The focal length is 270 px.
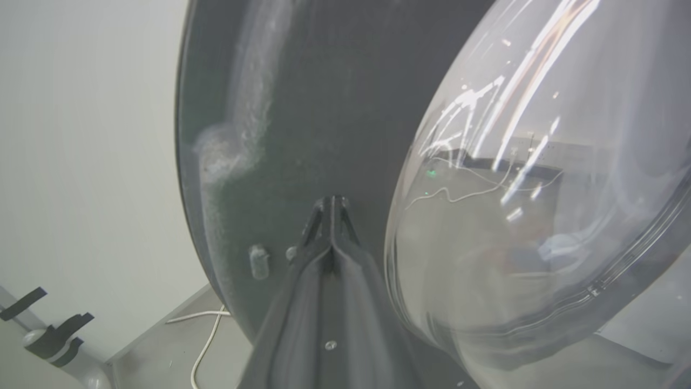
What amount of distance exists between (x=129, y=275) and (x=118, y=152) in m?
0.306

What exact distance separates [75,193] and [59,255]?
13.8cm

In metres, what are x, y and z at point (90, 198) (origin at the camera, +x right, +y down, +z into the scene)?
(-0.504, 0.021, 0.511)

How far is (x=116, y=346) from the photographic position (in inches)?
25.49

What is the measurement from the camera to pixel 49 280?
50.6 cm

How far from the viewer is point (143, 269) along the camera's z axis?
0.630 meters

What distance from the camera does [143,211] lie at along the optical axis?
58.5 centimetres

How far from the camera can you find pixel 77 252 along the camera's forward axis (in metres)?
0.526

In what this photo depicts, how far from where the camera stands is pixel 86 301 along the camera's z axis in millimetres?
566

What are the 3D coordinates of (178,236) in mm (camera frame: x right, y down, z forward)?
(-415, 123, 664)

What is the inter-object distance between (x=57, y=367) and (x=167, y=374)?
237 millimetres

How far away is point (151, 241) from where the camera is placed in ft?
2.038

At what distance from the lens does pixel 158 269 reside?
2.151ft

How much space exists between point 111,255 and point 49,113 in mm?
318

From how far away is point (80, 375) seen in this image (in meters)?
0.555

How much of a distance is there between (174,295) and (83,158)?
1.380 ft

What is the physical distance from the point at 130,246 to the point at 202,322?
34.4 centimetres

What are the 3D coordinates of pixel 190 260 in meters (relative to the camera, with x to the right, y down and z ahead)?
(-0.410, 0.197, 0.707)
